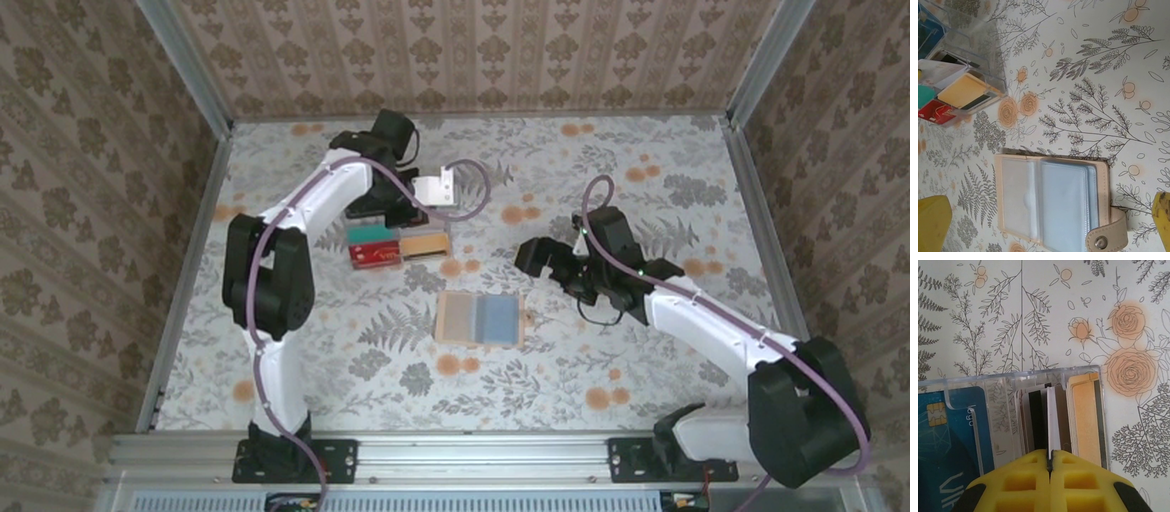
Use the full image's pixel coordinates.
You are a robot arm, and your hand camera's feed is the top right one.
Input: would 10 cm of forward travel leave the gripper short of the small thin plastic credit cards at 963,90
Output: yes
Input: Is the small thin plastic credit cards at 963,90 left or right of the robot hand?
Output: left
